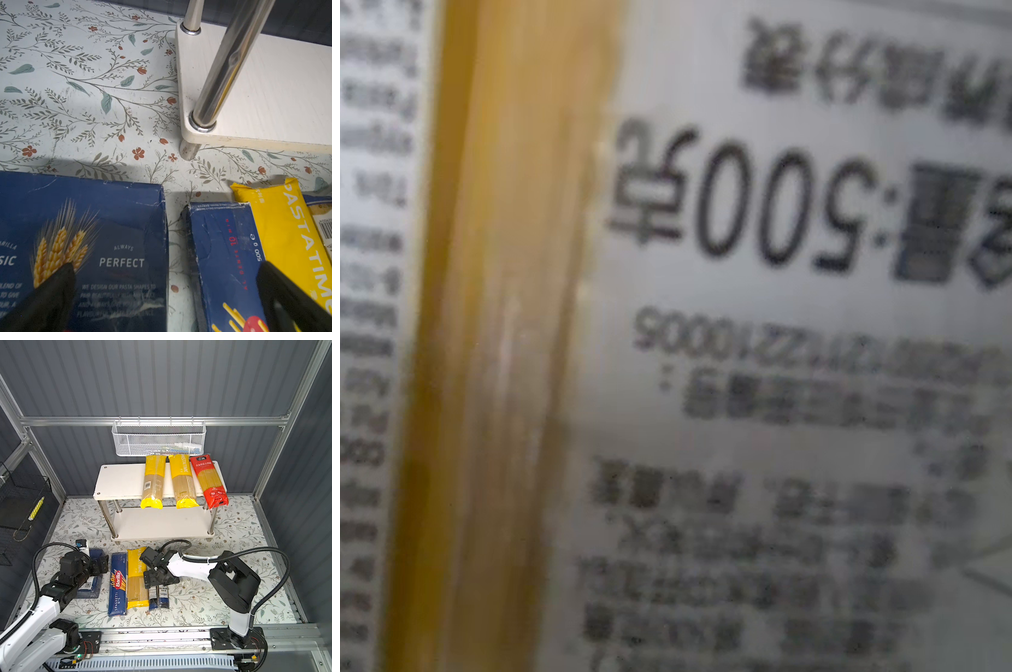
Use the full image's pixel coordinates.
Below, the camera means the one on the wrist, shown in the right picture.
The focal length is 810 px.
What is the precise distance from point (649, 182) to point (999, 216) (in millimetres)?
26

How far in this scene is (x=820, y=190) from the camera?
0.196 feet

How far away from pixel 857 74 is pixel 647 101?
1.4 cm

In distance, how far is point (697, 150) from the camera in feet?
0.19

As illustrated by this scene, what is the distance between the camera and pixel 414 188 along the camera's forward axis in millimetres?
59

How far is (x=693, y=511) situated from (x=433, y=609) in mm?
24

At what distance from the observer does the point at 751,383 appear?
0.06 m

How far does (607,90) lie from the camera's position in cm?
5.7

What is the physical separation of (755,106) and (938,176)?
14mm

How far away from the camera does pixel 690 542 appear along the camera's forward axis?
65 millimetres

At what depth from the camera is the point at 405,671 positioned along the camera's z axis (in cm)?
6.6

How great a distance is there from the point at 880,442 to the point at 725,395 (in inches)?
0.52

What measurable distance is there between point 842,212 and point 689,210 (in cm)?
1.1

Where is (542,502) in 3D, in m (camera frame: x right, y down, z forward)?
(-0.011, 0.012, 0.063)

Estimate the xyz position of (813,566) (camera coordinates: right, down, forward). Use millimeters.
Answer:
(11, 18, 68)

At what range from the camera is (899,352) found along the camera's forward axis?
0.06 meters

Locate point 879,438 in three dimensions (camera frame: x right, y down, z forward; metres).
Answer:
(0.015, 0.008, 0.066)

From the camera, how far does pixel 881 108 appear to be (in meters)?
0.06
